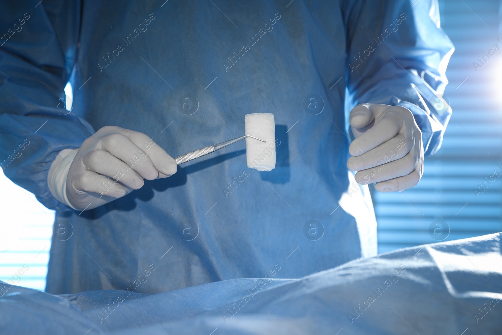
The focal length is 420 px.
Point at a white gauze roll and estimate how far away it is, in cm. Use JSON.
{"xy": [258, 148], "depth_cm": 48.3}
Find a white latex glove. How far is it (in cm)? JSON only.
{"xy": [106, 164], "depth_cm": 48.3}
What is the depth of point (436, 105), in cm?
58.7
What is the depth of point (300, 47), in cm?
57.1
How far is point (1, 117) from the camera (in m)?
0.51
